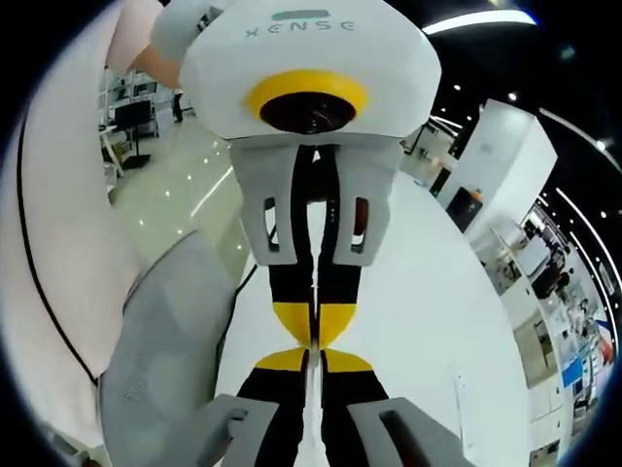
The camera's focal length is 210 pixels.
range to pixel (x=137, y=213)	1783 millimeters.
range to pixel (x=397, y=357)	399 millimeters.
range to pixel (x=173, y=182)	2354 millimeters.
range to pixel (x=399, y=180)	1398 millimeters.
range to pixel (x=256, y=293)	423 millimeters.
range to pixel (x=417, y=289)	583 millimeters.
